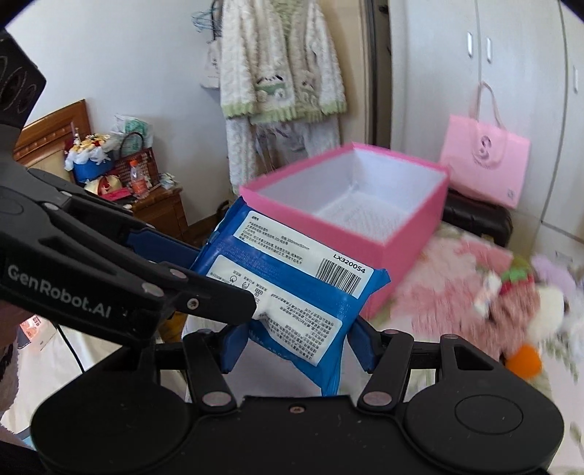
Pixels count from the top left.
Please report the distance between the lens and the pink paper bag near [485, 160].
70.6 cm
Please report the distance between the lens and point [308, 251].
14.9 cm
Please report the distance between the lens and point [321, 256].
14.7 cm
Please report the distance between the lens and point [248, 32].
72.0 cm
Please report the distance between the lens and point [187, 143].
136.8 cm
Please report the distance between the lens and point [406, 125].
92.9 cm
